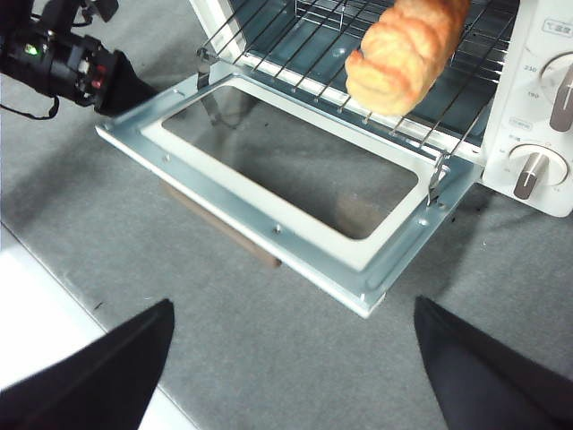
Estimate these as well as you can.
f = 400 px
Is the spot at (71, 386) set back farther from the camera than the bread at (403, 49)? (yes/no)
No.
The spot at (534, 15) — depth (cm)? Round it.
19 cm.
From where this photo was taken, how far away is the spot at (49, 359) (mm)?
377 mm.
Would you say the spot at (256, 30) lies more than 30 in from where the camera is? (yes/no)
No.
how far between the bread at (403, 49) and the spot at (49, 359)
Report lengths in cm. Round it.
40 cm.
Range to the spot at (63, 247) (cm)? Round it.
43 cm.
